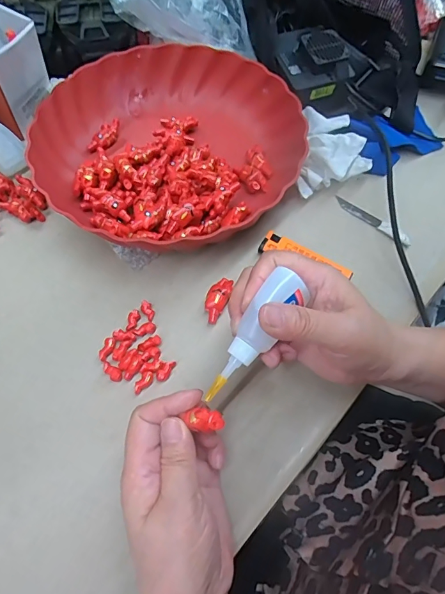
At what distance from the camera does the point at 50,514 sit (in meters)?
0.268

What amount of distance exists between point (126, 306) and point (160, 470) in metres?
0.147

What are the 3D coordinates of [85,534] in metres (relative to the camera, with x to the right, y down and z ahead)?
(-0.088, 0.153, 0.264)

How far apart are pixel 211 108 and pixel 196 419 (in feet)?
1.095

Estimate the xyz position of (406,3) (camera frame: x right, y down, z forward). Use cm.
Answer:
(21.4, -34.0, 47.4)

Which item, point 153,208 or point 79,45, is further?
point 79,45

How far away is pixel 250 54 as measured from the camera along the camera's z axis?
0.450 meters

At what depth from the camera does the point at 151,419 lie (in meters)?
0.247

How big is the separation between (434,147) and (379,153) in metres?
0.076

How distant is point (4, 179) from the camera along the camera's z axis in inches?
15.45

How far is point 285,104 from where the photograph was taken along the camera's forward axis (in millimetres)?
396

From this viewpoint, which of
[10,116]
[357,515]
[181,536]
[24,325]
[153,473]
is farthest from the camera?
[10,116]

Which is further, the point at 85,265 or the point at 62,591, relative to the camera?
the point at 85,265

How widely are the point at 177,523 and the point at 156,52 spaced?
0.439 m

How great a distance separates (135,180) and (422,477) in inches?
12.33

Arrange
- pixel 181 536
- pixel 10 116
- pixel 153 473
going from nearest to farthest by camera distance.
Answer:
1. pixel 181 536
2. pixel 153 473
3. pixel 10 116

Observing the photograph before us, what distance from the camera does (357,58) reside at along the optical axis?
1.456ft

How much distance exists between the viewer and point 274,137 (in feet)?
1.343

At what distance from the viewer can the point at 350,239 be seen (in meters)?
0.382

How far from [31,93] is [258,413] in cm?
39.2

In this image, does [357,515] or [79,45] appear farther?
[79,45]

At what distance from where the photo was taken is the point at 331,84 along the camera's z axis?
0.423 meters

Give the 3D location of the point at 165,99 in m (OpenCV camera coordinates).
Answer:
(-0.063, -0.219, 0.453)
